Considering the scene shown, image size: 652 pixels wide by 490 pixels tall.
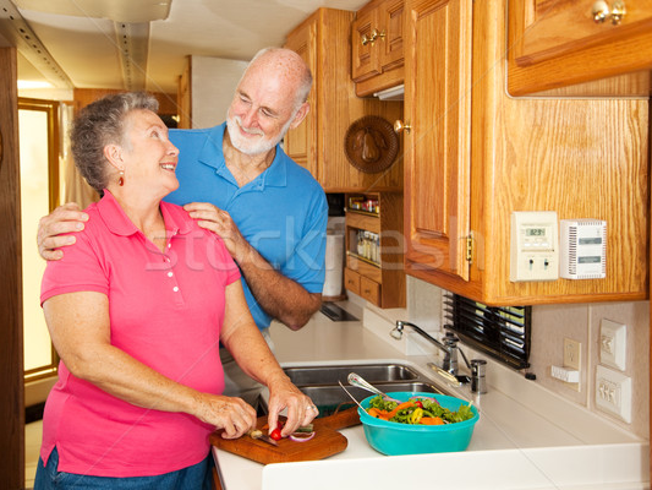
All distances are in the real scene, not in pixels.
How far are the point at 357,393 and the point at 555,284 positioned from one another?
97cm

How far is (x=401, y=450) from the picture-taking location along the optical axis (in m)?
1.40

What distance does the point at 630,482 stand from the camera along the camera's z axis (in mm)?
1356

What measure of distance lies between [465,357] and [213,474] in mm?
872

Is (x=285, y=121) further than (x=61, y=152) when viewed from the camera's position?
No

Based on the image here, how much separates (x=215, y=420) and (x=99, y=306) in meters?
0.32

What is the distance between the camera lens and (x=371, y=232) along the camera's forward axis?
2.63m

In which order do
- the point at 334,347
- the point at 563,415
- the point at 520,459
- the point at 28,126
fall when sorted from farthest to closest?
the point at 28,126 → the point at 334,347 → the point at 563,415 → the point at 520,459

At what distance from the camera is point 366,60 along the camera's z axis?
7.53 ft

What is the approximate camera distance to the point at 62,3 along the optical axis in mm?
2336

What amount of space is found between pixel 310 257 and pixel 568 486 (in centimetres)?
91

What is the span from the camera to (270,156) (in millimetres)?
1970

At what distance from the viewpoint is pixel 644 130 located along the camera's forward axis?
48.5 inches

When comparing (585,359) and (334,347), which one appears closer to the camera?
(585,359)

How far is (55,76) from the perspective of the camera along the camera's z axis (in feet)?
13.4

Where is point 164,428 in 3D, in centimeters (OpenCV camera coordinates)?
(-34, 38, 149)

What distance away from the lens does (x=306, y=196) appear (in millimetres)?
1981

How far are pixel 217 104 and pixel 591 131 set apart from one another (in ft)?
7.38

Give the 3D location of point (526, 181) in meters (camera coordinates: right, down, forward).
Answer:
(0.34, -0.11, 1.22)

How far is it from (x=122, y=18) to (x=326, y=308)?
1639mm

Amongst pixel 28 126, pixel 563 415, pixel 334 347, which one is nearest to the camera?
pixel 563 415

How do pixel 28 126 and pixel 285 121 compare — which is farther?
pixel 28 126

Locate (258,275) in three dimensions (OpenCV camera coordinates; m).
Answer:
(-0.17, 0.08, 1.81)
